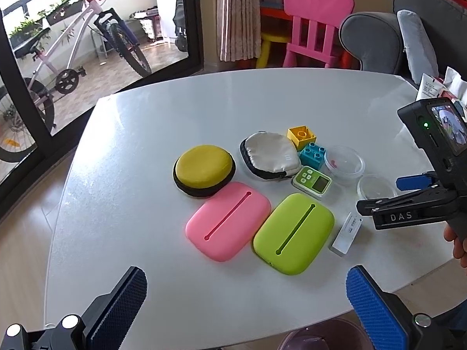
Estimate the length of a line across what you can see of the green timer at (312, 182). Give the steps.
True size ≈ 4.6 cm
Edges: (297, 174), (327, 190)
Apparent size = √((327 − 297)² + (190 − 174)²) = 34 px
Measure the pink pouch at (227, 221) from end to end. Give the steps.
True size ≈ 9.7 cm
Edges: (199, 250), (257, 191)
Apparent size = √((257 − 199)² + (250 − 191)²) = 83 px
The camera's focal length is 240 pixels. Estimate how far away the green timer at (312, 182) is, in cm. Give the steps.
Depth = focal length × true size / apparent size = 240 × 4.6 / 34 = 32.5 cm
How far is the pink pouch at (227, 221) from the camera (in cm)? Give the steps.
Depth = focal length × true size / apparent size = 240 × 9.7 / 83 = 28.0 cm
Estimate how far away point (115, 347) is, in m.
0.071
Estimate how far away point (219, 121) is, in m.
0.393
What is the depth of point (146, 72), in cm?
130.9
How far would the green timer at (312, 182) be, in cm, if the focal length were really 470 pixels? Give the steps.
Depth = focal length × true size / apparent size = 470 × 4.6 / 34 = 63.6 cm
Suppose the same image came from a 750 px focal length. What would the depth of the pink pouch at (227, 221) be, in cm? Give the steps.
Depth = focal length × true size / apparent size = 750 × 9.7 / 83 = 87.7 cm
